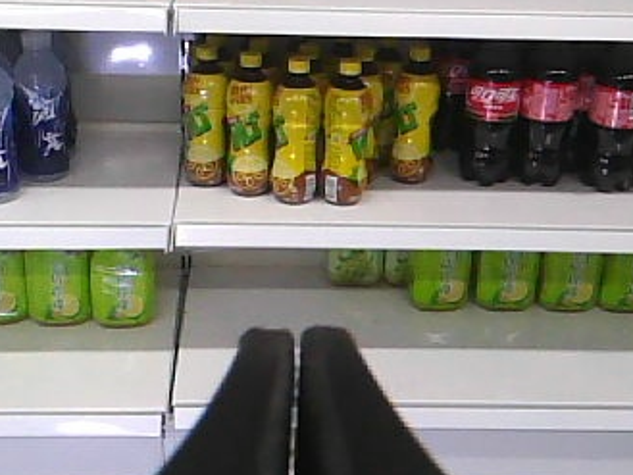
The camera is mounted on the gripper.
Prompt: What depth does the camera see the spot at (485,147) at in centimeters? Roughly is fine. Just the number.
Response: 140

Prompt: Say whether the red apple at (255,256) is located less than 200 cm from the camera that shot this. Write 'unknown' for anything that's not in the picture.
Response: unknown

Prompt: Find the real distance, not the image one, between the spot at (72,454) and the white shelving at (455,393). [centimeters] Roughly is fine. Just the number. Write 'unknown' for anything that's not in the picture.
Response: 55

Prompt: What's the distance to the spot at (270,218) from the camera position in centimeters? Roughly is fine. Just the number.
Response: 130

